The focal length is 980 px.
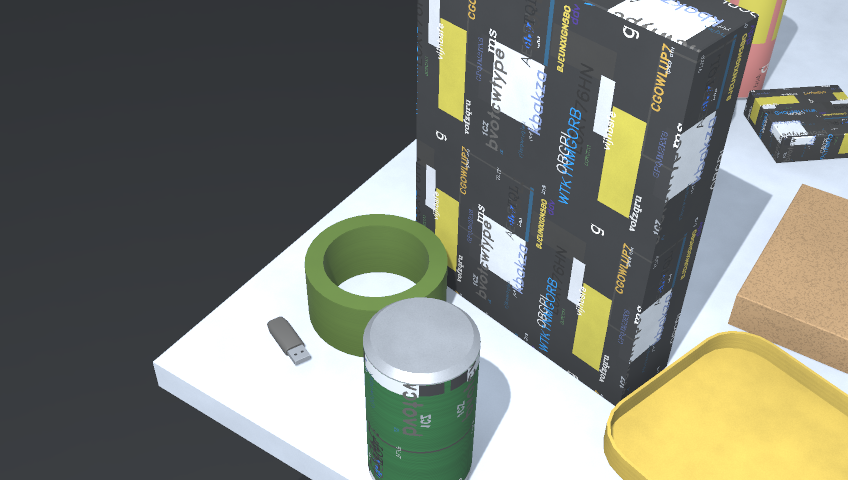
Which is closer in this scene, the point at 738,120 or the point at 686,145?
the point at 686,145

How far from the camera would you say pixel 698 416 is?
0.66m

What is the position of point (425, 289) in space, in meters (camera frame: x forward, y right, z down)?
(0.680, 0.001, 0.034)

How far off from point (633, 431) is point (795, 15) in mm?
634

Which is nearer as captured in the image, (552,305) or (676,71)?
(676,71)

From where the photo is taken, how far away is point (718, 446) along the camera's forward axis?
638 millimetres

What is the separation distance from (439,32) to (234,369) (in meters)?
0.27

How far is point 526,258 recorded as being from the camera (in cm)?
66.1

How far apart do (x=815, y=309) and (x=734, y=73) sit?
24.5cm

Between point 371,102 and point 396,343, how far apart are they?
1.63m

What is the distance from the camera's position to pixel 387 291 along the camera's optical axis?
29.38 inches

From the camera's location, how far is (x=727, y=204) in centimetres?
83.0

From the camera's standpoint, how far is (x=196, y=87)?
7.093ft

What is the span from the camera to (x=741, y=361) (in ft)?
2.27

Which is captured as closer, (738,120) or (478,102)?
(478,102)

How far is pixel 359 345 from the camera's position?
27.09 inches

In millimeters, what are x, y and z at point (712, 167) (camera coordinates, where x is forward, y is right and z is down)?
(568, 167, -42)
